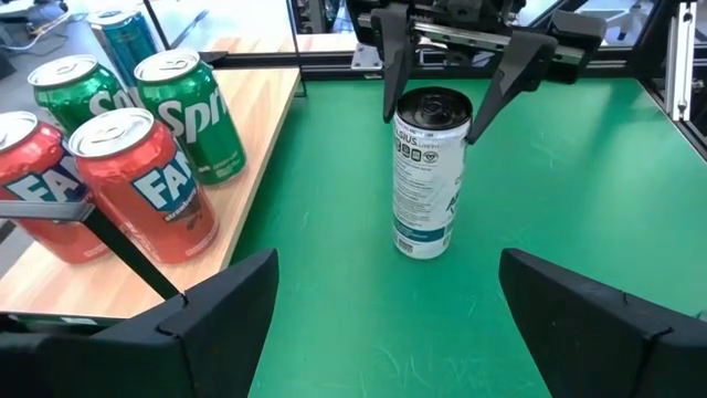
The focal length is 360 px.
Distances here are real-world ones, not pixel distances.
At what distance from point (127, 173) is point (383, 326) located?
0.230 metres

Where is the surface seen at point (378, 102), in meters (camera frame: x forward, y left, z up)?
(0.544, -0.033, 0.153)

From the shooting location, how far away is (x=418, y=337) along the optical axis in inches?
11.93

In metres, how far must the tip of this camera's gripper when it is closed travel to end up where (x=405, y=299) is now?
0.232

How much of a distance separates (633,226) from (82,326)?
20.79 inches

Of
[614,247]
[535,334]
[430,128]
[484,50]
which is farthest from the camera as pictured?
[614,247]

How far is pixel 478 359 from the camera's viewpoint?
0.287m

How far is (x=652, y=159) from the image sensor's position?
1.372 ft

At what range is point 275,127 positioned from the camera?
44.7 centimetres

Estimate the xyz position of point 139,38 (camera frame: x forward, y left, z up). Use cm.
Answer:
(37.1, 22.8, 17.3)

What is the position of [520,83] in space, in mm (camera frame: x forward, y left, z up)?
(277, -128, 93)

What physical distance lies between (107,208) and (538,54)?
0.334 metres

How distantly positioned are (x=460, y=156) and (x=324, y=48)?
0.480m

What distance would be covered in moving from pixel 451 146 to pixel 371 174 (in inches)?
7.79

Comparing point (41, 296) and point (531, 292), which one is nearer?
point (531, 292)

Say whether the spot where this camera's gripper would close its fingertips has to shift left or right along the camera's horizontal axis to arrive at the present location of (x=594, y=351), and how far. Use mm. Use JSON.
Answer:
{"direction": "right", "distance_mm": 37}

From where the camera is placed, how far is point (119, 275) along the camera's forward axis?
1.018 feet

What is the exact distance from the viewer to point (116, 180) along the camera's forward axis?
23.4 centimetres

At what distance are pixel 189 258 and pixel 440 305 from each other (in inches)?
8.86

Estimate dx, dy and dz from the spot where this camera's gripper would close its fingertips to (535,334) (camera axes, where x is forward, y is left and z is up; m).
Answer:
(-0.021, -0.035, -0.014)

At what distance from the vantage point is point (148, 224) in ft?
0.872

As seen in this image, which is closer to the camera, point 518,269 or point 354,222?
point 518,269

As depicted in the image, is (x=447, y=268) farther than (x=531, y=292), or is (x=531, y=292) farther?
(x=447, y=268)

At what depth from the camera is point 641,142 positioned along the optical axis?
442mm

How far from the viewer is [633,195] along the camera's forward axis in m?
0.383

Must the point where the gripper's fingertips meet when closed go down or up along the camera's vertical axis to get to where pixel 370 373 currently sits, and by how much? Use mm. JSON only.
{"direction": "down", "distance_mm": 119}

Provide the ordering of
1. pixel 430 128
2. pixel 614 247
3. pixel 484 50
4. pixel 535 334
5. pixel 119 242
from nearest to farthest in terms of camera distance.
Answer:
pixel 535 334 < pixel 119 242 < pixel 430 128 < pixel 484 50 < pixel 614 247
